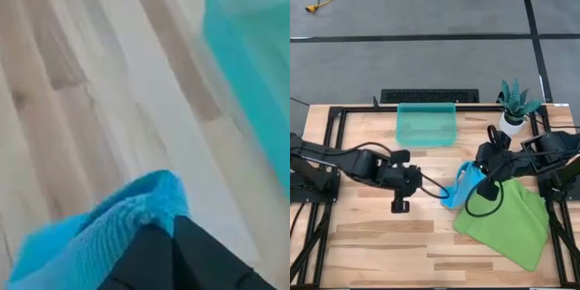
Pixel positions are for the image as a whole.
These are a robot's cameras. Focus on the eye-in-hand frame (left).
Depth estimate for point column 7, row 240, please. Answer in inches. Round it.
About 16 inches from the camera.
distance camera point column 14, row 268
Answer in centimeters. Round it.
36 centimeters or so.
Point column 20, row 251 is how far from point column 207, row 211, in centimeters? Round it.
Approximately 18 centimeters.
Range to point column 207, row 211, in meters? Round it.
Somewhere near 0.45 meters.
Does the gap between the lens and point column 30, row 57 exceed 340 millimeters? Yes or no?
Yes.
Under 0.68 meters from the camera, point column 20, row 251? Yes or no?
Yes.
